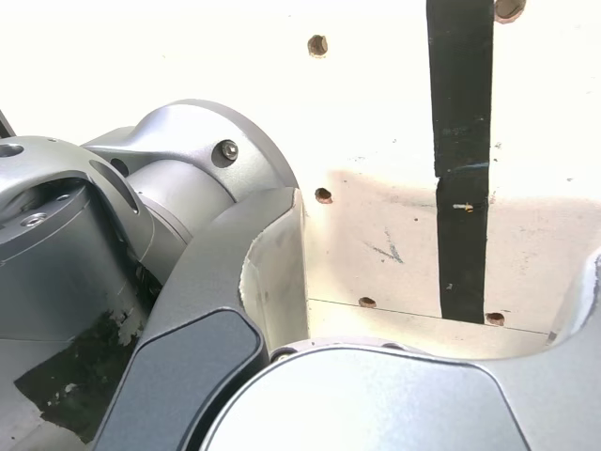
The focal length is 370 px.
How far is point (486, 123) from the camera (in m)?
0.132
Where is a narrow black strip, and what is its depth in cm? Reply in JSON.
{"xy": [460, 23], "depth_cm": 11.9}
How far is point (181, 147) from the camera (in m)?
0.171
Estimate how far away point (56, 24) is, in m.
0.188
